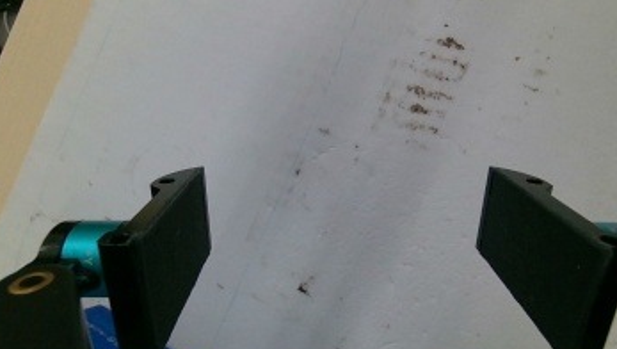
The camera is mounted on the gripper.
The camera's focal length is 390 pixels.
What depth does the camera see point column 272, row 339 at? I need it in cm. 24.8 cm.
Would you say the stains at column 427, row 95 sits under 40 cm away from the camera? yes
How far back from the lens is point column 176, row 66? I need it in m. Looks like 0.281 m.
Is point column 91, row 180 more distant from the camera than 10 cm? yes
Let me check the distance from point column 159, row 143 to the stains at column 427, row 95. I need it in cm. About 18.8 cm apart.
